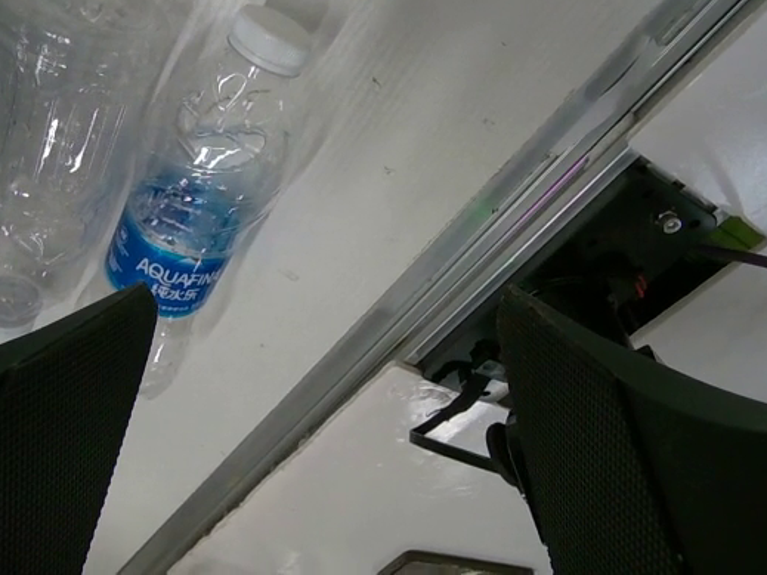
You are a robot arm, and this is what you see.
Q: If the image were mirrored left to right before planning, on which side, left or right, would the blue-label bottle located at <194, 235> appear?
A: Right
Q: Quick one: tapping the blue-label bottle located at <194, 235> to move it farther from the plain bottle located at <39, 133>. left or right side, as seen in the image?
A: Left
